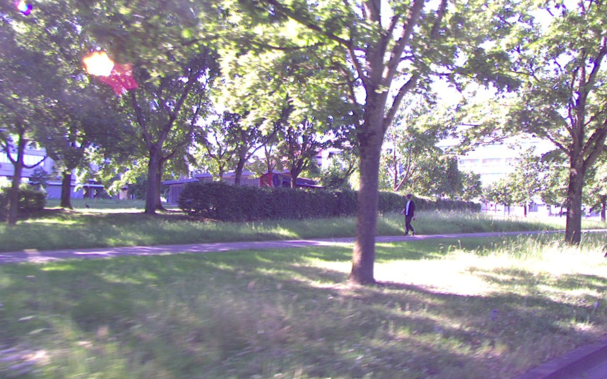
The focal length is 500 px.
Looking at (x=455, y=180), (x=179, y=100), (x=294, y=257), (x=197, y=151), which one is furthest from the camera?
(x=455, y=180)

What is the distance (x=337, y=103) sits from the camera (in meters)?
8.39

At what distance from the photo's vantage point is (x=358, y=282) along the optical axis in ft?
25.8

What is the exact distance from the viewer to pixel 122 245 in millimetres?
13163

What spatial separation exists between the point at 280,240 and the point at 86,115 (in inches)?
304

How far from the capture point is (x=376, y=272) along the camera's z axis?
953cm

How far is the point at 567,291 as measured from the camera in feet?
25.5

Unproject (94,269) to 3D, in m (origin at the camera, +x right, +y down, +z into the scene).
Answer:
(-3.66, 1.35, 8.60)

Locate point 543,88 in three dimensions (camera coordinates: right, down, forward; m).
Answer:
(5.63, -2.29, 11.77)

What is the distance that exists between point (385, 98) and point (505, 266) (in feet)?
15.8

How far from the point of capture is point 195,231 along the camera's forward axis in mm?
15164

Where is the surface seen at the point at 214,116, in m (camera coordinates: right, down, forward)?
(-7.50, -5.88, 41.73)

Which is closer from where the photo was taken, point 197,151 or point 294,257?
point 294,257

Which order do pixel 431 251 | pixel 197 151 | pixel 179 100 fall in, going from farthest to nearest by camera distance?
pixel 197 151
pixel 179 100
pixel 431 251

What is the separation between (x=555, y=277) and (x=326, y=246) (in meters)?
6.06

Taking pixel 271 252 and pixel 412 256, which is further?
pixel 412 256

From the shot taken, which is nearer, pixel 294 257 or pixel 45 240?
pixel 294 257

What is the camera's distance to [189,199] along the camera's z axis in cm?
2280

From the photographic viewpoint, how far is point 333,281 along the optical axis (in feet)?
26.9

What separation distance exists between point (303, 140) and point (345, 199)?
16.5 feet

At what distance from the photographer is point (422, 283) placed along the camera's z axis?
27.3ft

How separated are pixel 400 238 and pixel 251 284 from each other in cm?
1149

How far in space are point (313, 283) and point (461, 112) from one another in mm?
9877
